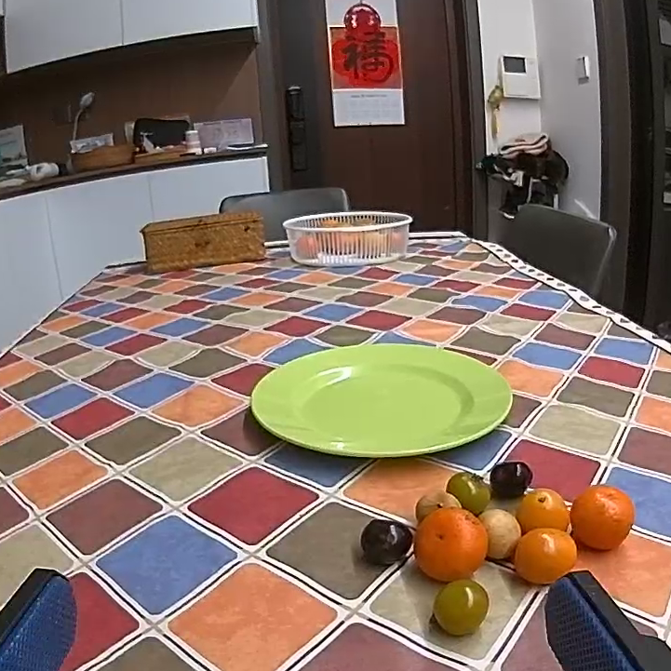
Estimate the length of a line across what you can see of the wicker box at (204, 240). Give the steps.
True size ≈ 24.9 cm
Edges: (144, 248), (263, 234)
Apparent size = sqrt((263 - 144)^2 + (248 - 234)^2) = 120 px
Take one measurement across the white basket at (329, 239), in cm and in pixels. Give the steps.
True size ≈ 23.6 cm
Edges: (288, 238), (408, 238)
Apparent size = 408 - 288 = 120 px
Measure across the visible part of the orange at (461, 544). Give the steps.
True size ≈ 3.9 cm
Edges: (414, 544), (488, 544)
Apparent size = 488 - 414 = 74 px
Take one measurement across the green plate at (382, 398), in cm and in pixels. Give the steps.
True size ≈ 21.5 cm
Edges: (251, 401), (511, 401)
Apparent size = 511 - 251 = 260 px
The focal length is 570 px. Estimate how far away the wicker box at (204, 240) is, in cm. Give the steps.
Depth = focal length * true size / apparent size = 570 * 24.9 / 120 = 118.3 cm
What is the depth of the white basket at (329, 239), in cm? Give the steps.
Depth = focal length * true size / apparent size = 570 * 23.6 / 120 = 112.1 cm
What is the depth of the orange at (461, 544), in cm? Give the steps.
Depth = focal length * true size / apparent size = 570 * 3.9 / 74 = 30.0 cm
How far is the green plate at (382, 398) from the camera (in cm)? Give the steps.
Depth = focal length * true size / apparent size = 570 * 21.5 / 260 = 47.1 cm
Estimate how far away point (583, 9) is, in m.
1.61
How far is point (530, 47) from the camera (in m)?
2.08
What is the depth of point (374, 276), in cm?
95.0
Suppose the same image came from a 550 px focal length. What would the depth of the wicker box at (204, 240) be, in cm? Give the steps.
Depth = focal length * true size / apparent size = 550 * 24.9 / 120 = 114.1 cm
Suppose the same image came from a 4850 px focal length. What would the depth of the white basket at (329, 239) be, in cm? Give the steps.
Depth = focal length * true size / apparent size = 4850 * 23.6 / 120 = 953.8 cm
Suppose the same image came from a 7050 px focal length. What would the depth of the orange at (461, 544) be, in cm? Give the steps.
Depth = focal length * true size / apparent size = 7050 * 3.9 / 74 = 371.6 cm
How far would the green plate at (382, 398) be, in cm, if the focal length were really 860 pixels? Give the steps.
Depth = focal length * true size / apparent size = 860 * 21.5 / 260 = 71.1 cm
